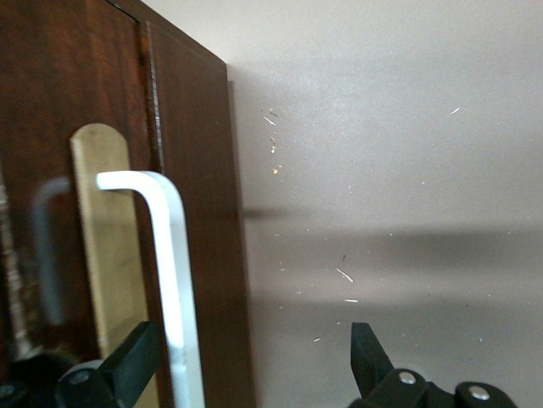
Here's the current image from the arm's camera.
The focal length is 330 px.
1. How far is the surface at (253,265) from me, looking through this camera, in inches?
About 11.5 in.
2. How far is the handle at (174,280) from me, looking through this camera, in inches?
About 5.3 in.
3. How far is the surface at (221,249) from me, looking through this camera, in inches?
About 9.9 in.
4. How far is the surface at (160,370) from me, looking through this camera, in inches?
About 6.7 in.
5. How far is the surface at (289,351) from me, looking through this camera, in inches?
About 11.6 in.
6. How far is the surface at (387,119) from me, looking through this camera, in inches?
About 9.8 in.
